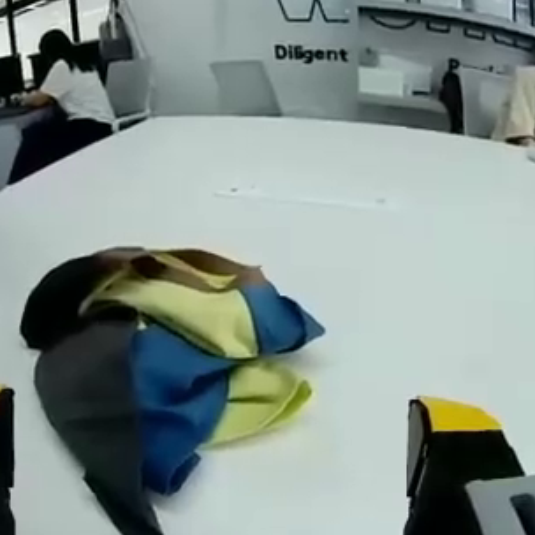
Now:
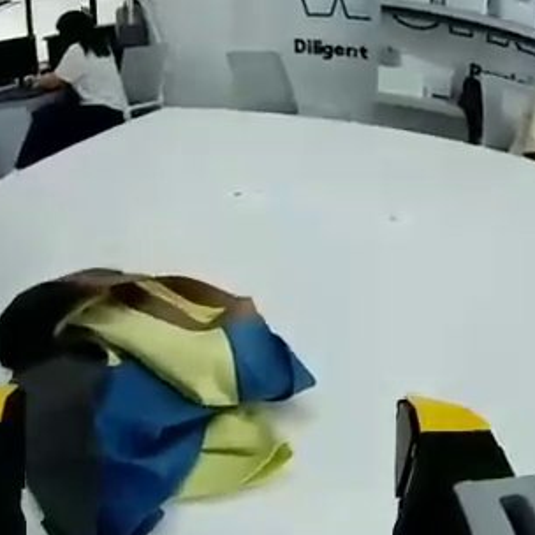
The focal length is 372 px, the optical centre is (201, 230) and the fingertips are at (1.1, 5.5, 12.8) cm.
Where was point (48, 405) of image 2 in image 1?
[82, 370]
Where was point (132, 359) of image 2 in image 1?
[157, 323]
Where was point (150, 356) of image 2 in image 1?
[175, 317]
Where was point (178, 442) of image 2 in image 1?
[207, 391]
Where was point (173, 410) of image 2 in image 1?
[201, 363]
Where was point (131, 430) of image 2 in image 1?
[164, 382]
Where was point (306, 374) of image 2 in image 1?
[316, 325]
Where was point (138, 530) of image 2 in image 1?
[177, 474]
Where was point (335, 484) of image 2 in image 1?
[352, 421]
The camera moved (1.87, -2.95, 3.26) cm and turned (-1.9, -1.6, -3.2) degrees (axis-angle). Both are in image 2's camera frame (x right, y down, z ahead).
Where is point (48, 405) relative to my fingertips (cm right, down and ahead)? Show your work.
Same point in image 1: (82, 370)
Lens distortion: too large to triangulate
Depth by eye ≈ 20.5 cm
Right of the camera ≈ -9.8 cm
Down from the camera ≈ 11.2 cm
Offset = (right, down, depth) - fingertips = (-9.8, 11.2, 20.5) - (1.1, 5.5, 12.8) = (-10.9, 5.7, 7.7) cm
If I closed now, would that point be between the fingertips? no
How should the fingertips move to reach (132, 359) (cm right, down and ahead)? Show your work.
Same point in image 1: (157, 323)
Lens distortion: too large to triangulate
Depth by eye ≈ 24.4 cm
Right of the camera ≈ -4.8 cm
Down from the camera ≈ 9.0 cm
Offset = (right, down, depth) - fingertips = (-4.8, 9.0, 24.4) - (1.1, 5.5, 12.8) = (-5.9, 3.5, 11.6) cm
If I closed now, would that point be between the fingertips? no
